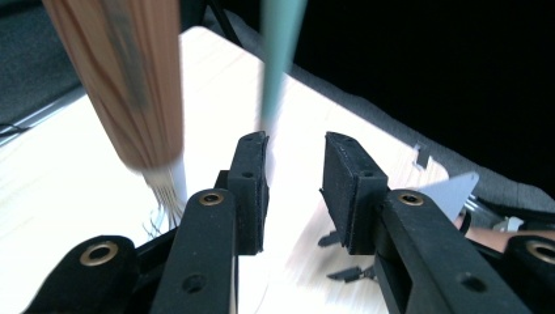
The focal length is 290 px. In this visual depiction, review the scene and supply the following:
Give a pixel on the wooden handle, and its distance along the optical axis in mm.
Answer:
[131, 84], 66 mm

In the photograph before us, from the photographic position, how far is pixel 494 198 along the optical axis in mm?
1377

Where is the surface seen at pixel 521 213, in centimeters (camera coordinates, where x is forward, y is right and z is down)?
(133.0, 115.2, 26.7)

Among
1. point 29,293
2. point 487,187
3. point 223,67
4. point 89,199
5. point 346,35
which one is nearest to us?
point 29,293

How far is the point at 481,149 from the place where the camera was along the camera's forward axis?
3.785 feet

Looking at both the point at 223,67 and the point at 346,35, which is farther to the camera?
the point at 346,35

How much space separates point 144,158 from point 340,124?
48.8 centimetres

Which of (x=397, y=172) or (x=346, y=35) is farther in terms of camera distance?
(x=346, y=35)

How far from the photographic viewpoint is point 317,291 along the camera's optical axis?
14.76 inches

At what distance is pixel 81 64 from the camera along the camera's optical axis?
62mm

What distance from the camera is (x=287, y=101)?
0.549 m

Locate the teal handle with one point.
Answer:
(278, 59)

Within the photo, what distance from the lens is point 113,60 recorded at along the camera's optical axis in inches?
2.36

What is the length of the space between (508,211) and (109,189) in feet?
5.518

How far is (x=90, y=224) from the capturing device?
1.173 feet

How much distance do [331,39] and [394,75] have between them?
0.913 feet

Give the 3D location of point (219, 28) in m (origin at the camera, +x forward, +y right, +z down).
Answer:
(1.499, -0.308, -0.684)

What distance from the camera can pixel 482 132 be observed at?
109.5cm

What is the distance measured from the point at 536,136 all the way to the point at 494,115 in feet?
0.520
